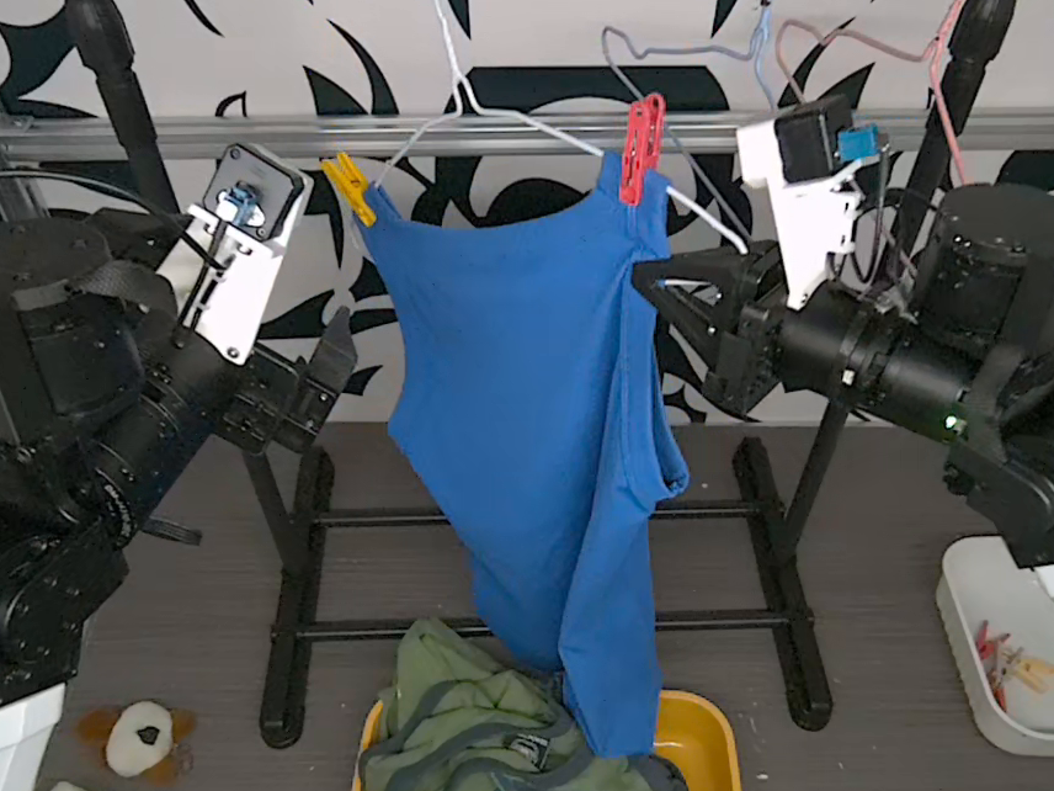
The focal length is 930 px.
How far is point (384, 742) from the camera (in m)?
0.886
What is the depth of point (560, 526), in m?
0.727
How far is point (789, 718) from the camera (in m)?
0.970
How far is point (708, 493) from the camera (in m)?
1.174
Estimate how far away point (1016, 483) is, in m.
0.404
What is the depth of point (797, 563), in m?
1.060
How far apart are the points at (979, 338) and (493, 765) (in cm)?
54.7
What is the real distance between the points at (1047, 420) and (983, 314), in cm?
5.7
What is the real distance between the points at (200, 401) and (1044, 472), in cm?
37.3
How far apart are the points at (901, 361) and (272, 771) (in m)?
0.732
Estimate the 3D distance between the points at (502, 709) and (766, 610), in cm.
36.7
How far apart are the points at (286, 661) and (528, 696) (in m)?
0.277
